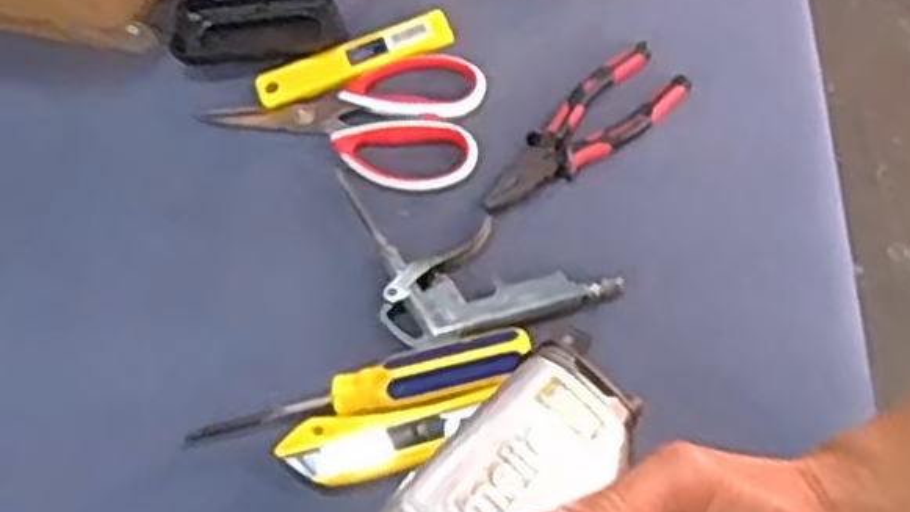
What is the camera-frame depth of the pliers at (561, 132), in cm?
68.9
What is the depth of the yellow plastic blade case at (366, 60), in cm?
72.5
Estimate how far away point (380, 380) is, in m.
0.589
